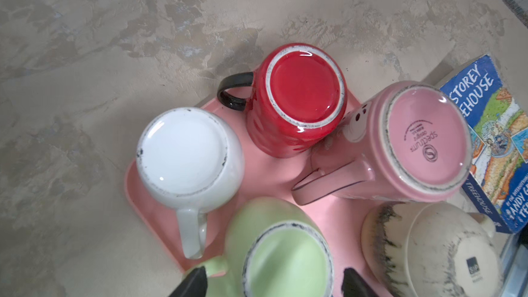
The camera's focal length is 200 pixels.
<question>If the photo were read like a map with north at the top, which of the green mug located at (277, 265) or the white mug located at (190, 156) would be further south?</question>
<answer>the green mug</answer>
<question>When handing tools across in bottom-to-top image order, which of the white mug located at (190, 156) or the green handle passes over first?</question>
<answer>the green handle</answer>
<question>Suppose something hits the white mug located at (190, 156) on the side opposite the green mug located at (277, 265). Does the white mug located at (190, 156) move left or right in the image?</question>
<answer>right</answer>
